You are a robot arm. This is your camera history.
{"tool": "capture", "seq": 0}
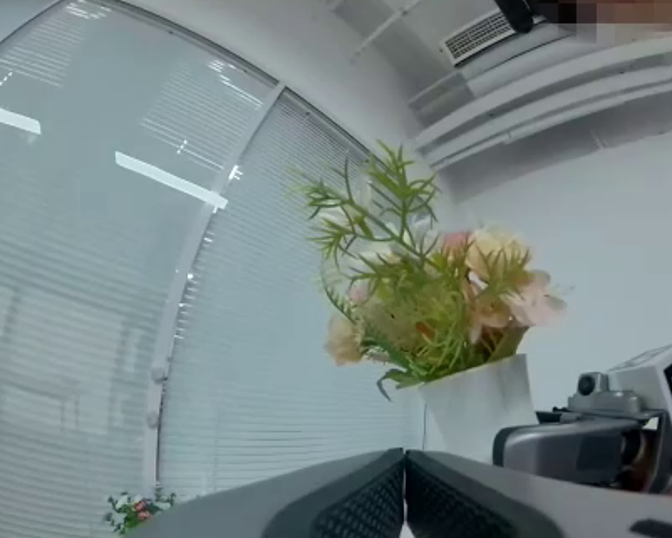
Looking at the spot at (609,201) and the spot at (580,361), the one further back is the spot at (609,201).
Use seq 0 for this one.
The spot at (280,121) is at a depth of 1.07 m.
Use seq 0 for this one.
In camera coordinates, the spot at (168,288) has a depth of 0.66 m.
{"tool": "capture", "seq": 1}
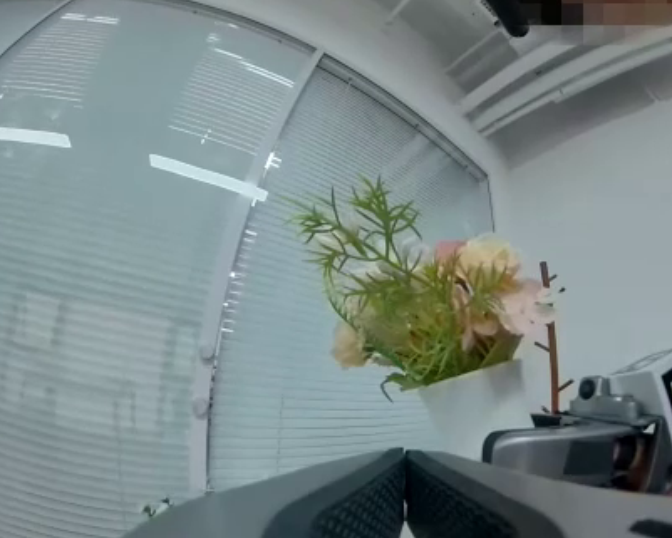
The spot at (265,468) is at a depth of 0.47 m.
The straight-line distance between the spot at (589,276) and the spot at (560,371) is 0.49 m.
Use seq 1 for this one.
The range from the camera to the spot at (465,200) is 1.16 m.
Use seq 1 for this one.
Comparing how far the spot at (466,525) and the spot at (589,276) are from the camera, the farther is the spot at (589,276).
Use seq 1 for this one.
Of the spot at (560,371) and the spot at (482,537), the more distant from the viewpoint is the spot at (560,371).
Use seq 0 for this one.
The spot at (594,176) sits 1.03 m from the camera.
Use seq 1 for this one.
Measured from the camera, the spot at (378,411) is 0.63 m away.
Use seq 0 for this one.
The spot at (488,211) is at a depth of 1.54 m.
